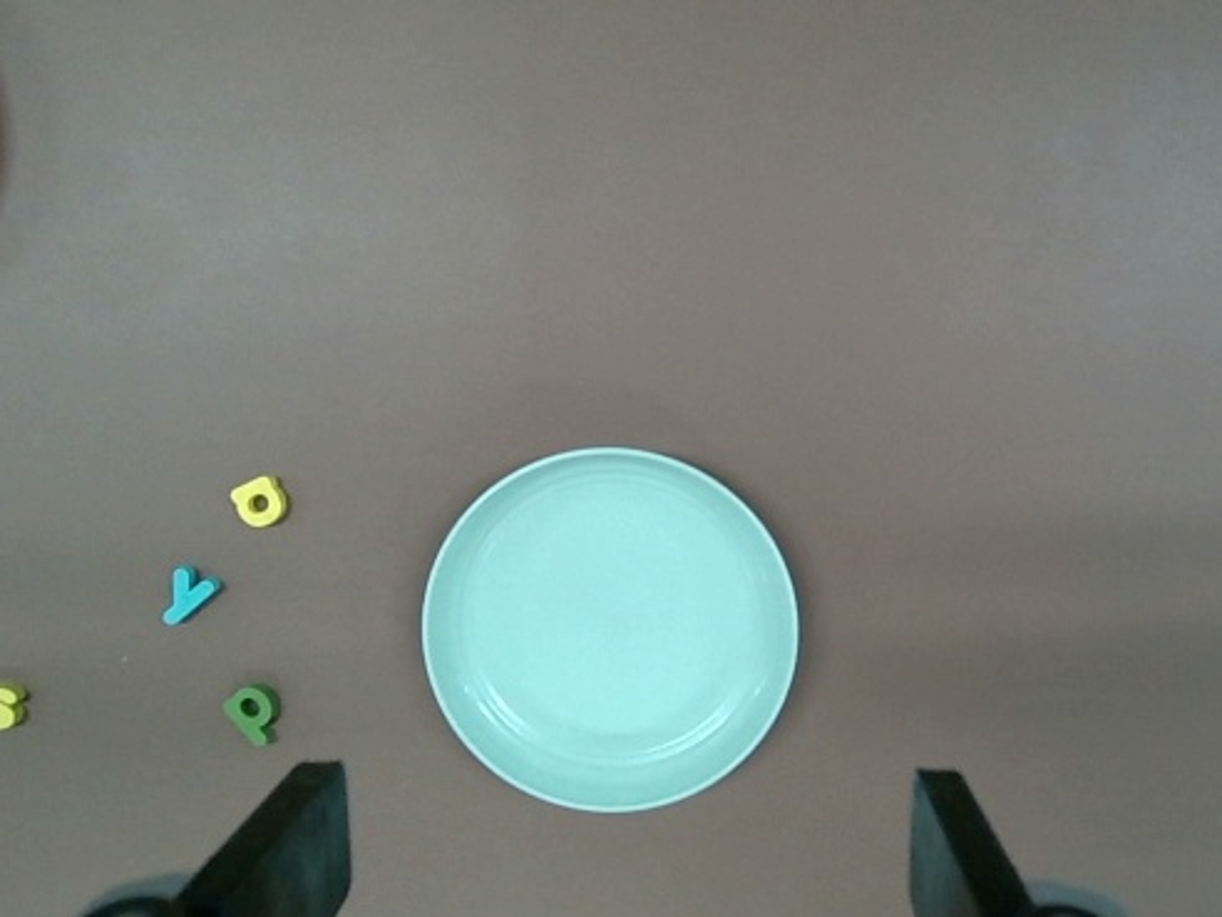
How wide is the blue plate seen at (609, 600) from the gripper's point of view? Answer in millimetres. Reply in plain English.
The breadth of the blue plate seen at (609, 600) is about 197 millimetres.
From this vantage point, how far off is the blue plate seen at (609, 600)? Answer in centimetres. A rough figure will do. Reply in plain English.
In this image, the depth of the blue plate seen at (609, 600) is roughly 53 centimetres.
